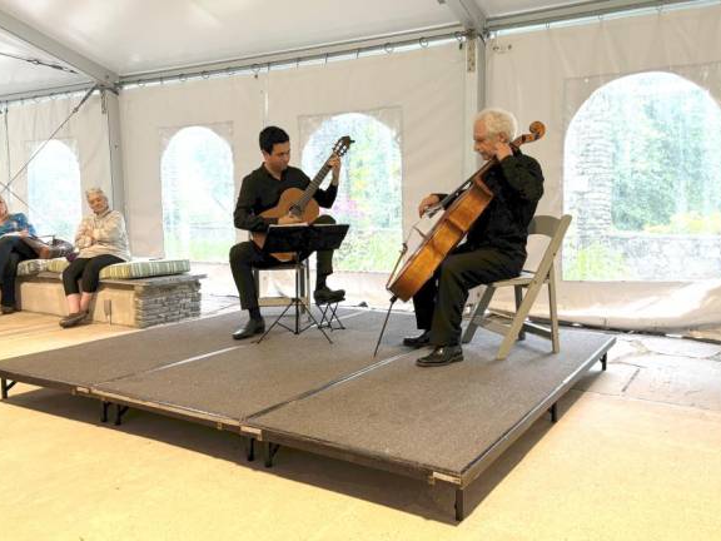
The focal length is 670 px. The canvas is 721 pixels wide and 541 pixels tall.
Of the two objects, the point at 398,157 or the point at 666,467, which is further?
the point at 398,157

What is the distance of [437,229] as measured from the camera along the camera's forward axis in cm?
315

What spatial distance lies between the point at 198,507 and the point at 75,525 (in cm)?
37

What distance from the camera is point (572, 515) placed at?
2053 millimetres

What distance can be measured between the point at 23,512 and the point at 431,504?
1.30 meters

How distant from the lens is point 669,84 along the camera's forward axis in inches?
180

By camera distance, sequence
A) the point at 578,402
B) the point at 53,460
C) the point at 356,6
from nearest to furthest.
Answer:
the point at 53,460 < the point at 578,402 < the point at 356,6

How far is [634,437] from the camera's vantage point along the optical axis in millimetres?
2719

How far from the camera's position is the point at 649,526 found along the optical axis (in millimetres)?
1969

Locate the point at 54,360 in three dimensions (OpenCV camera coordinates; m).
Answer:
(-1.56, 0.46, 3.41)

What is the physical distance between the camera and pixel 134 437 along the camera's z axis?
2.81 m

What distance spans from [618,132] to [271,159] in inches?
98.5

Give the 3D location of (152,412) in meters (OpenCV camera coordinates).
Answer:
(-0.93, 0.63, 2.98)

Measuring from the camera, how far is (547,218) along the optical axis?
11.4 ft

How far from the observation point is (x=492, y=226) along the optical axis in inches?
129

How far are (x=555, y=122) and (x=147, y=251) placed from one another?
4.40m

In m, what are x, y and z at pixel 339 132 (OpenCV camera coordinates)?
(-0.18, -1.21, 5.88)

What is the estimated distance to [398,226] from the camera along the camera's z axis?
5.65 m

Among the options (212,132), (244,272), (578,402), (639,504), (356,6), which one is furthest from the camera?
(212,132)

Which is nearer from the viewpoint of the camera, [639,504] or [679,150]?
[639,504]

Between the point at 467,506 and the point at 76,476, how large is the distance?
4.54 feet

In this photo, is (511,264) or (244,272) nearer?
(511,264)

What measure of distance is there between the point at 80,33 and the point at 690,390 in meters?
5.78
